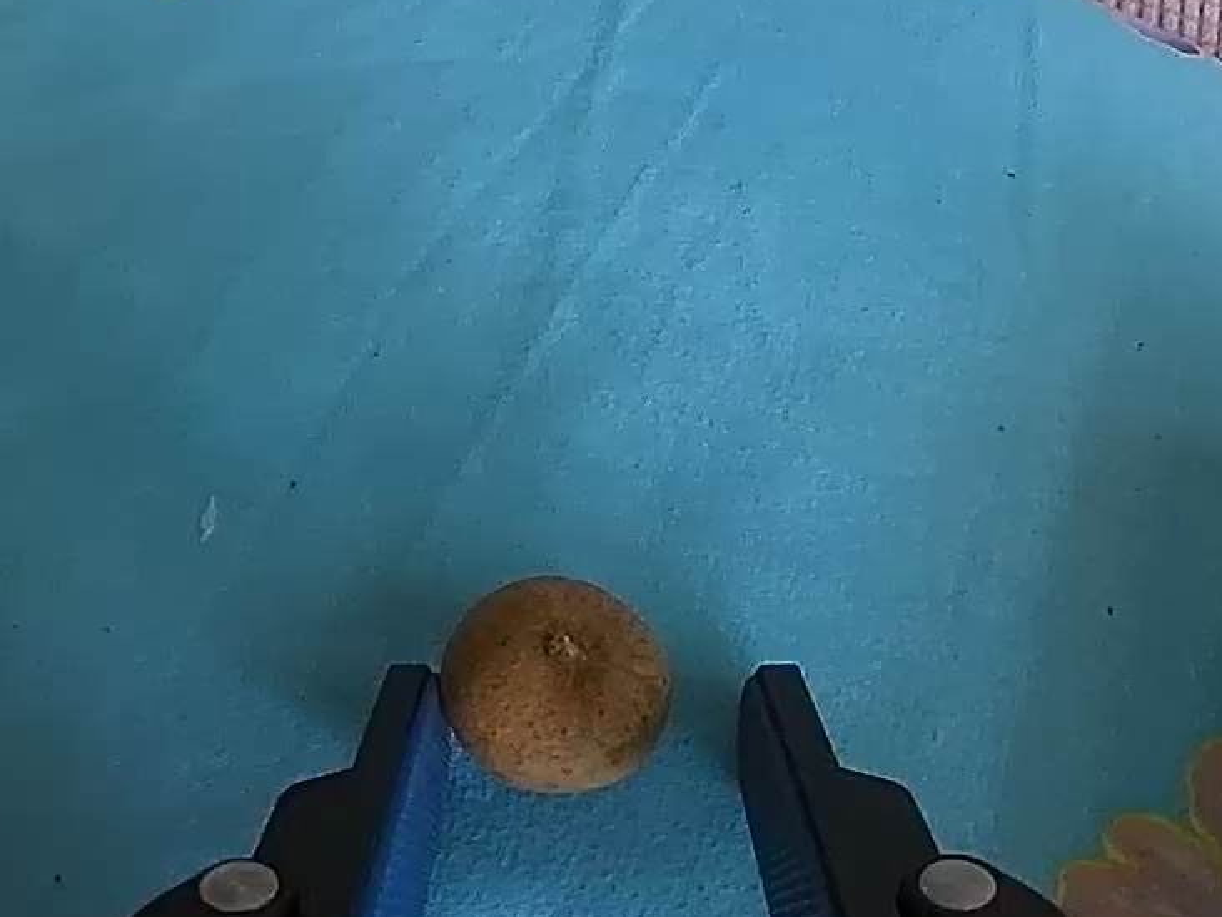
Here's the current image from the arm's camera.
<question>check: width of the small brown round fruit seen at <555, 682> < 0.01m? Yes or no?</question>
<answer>no</answer>
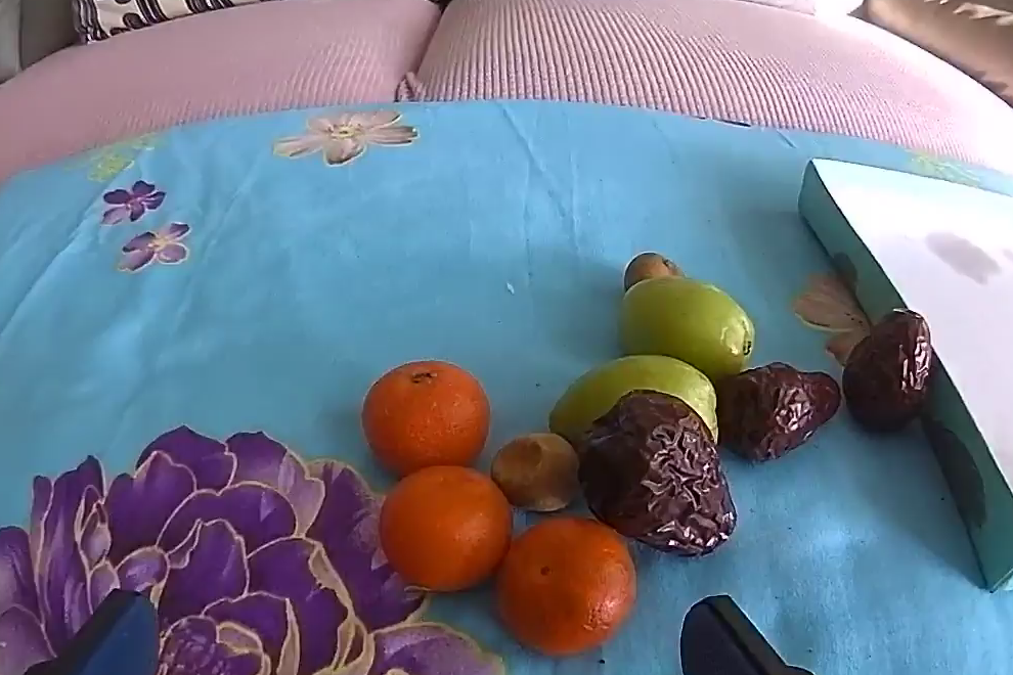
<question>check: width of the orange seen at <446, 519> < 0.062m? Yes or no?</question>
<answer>yes</answer>
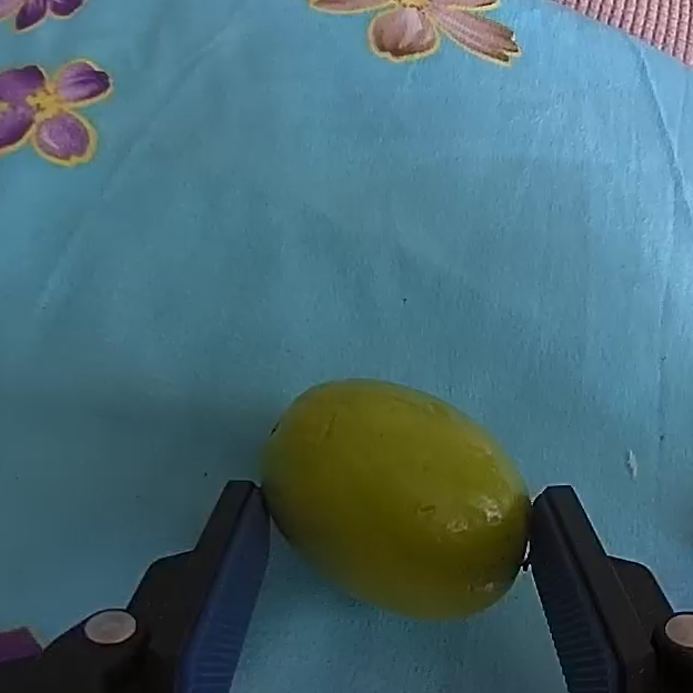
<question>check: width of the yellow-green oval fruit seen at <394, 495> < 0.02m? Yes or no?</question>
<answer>no</answer>
